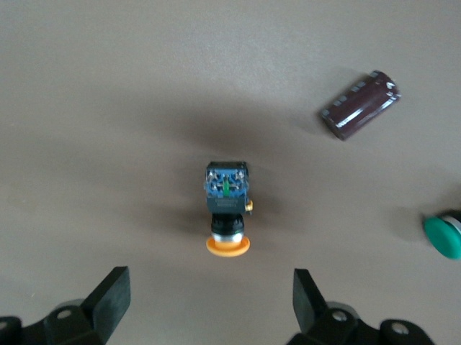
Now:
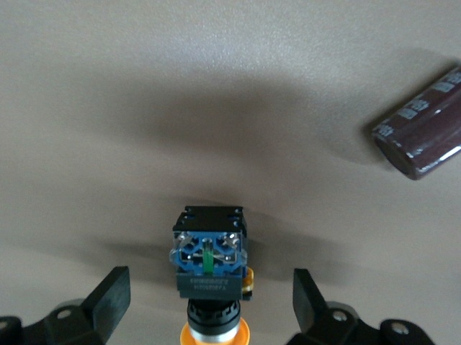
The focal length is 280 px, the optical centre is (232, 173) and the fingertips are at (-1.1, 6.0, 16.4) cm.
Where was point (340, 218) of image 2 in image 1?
[305, 169]
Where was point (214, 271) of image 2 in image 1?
[229, 195]
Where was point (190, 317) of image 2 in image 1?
[213, 227]
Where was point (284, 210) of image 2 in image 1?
[271, 164]
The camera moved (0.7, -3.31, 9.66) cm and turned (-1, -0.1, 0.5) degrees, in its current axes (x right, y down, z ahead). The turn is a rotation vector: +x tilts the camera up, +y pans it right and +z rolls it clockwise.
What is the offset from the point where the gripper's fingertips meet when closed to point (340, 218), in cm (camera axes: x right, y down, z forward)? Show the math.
Match in image 1: (305, 169)
Lens distortion: small
Without the rotation = (305, 169) rotated by (1, 0.1, -0.5) degrees = (305, 163)
Parallax in y = 163 − 218 = -55 px
Pixels from centre = 163 − 173 = -10 px
Depth = (focal length × move down − pixels from centre × move ahead) ÷ parallax = (280 × (-3.31) − (-10) × 9.66) ÷ (-55) = (-926.8 − (-96.6)) ÷ (-55) = -830.2 ÷ (-55) = 15.1 cm
Right of the camera = (x − centre x) × depth ÷ focal length = (340 − 232) × 15.1 ÷ 280 = 5.8 cm
Down from the camera = (y − centre y) × depth ÷ focal length = (218 − 173) × 15.1 ÷ 280 = 2.4 cm
Offset = (right, down, depth) − fingertips = (5.8, 2.4, 15.1) − (-1.1, 6.0, 16.4) = (6.9, -3.6, -1.3) cm
Between the fingers? no
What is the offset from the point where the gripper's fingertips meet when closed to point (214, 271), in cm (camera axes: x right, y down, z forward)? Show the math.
Match in image 1: (229, 195)
Lens distortion: small
Without the rotation = (229, 195) rotated by (1, 0.1, -0.5) degrees = (230, 190)
Parallax in y = 190 − 271 = -81 px
Pixels from centre = 190 − 173 = 17 px
Depth = (focal length × move down − pixels from centre × move ahead) ÷ parallax = (280 × (-3.31) − 17 × 9.66) ÷ (-81) = (-926.8 − 164.22) ÷ (-81) = -1091.02 ÷ (-81) = 13.5 cm
Right of the camera = (x − centre x) × depth ÷ focal length = (214 − 232) × 13.5 ÷ 280 = -0.9 cm
Down from the camera = (y − centre y) × depth ÷ focal length = (271 − 173) × 13.5 ÷ 280 = 4.7 cm
Offset = (right, down, depth) − fingertips = (-0.9, 4.7, 13.5) − (-1.1, 6.0, 16.4) = (0.2, -1.3, -2.9) cm
Between the fingers? maybe
